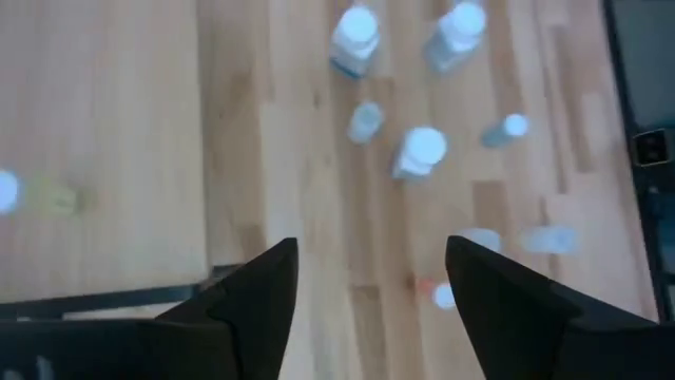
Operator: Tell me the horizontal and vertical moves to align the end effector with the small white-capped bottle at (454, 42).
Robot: right by 0.120 metres, up by 0.085 metres
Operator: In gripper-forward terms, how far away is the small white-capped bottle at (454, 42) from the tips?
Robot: 0.334 metres
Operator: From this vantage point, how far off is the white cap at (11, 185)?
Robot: 0.194 metres
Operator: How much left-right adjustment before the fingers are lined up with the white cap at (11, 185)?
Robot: left by 0.199 metres
